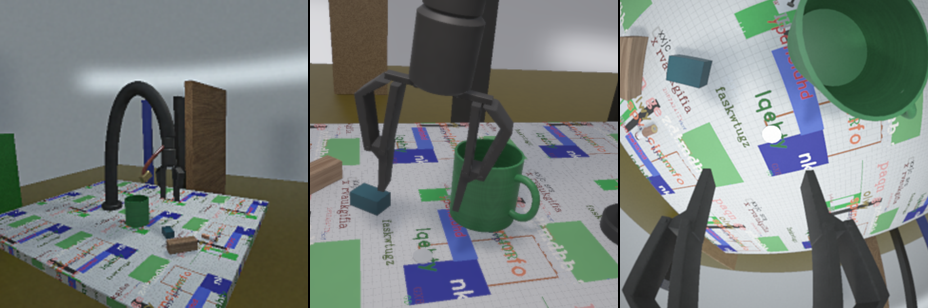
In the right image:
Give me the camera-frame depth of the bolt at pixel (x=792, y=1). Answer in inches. Close to 3.9 in.
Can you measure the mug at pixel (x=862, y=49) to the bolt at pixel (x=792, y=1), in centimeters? About 8.5 cm, straight-line.
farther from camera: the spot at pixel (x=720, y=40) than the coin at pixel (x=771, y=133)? no
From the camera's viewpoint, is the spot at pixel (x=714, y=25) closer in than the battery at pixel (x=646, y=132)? yes
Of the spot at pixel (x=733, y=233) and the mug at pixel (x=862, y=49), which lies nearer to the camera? the mug at pixel (x=862, y=49)
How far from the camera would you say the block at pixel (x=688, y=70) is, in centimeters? That's 12.7 cm.
